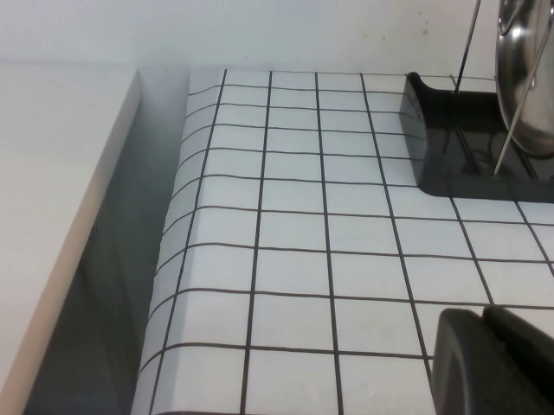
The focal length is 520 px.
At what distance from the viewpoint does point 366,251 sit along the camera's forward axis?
0.364 meters

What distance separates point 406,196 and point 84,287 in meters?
0.463

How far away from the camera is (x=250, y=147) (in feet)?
1.509

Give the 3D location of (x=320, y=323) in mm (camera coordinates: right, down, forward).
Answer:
(28, 66, 314)

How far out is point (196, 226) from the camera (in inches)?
15.03

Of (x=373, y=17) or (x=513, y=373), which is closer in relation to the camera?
(x=513, y=373)

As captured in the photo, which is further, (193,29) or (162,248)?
(193,29)

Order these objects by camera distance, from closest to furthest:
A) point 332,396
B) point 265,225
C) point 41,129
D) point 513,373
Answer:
1. point 513,373
2. point 332,396
3. point 265,225
4. point 41,129

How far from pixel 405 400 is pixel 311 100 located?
0.331 m

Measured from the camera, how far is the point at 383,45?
56.1 centimetres

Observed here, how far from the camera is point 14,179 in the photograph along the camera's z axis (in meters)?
0.411

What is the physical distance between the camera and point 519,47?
391 millimetres

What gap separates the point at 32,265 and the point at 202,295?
11.5cm

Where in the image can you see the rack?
(451, 164)

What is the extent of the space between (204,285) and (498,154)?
305 millimetres

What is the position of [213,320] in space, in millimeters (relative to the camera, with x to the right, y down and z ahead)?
(-36, 63, 314)

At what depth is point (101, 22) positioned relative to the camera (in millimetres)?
541

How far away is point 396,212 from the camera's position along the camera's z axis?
0.397 meters
